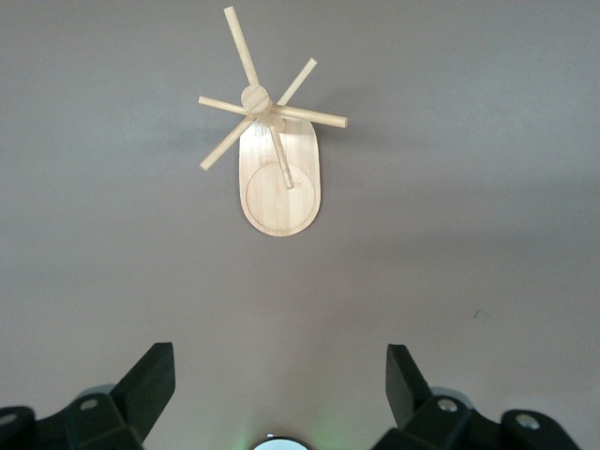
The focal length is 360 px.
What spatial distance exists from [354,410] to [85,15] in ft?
2.784

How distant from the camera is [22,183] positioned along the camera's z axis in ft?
2.072

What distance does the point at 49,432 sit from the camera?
0.100 m

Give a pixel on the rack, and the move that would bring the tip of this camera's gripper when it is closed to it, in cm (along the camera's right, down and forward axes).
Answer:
(256, 99), offset (-3.1, -17.7, 15.7)

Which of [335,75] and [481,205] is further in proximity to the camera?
[481,205]

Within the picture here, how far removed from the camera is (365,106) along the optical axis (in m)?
0.608

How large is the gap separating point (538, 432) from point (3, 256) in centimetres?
82.9

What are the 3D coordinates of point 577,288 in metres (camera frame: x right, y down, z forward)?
(0.506, 0.109, 0.665)

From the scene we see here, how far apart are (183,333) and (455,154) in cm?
59.1

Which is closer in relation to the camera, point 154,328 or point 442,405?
point 442,405

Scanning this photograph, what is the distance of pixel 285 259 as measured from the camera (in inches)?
25.90

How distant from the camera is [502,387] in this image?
0.705m

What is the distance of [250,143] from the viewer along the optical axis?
0.611 metres

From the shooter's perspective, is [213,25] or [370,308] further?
[370,308]

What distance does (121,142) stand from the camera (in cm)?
61.9

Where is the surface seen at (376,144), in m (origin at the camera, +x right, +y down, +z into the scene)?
(0.125, -0.144, 0.619)

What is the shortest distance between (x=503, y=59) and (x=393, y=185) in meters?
0.270

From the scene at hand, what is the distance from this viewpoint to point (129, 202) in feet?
2.097
